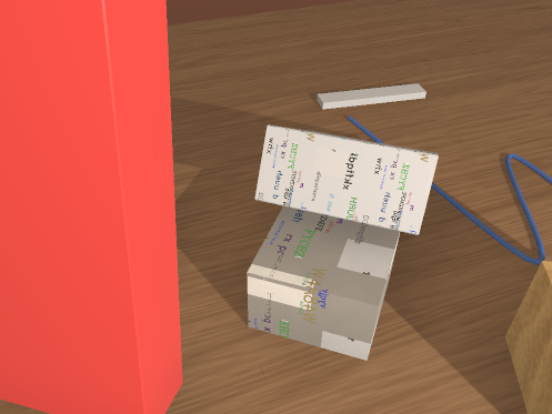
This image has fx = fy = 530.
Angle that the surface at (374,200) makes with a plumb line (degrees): 30 deg
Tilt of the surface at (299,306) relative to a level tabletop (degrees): 90 deg
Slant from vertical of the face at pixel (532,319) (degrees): 0 deg
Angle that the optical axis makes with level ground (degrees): 37 deg
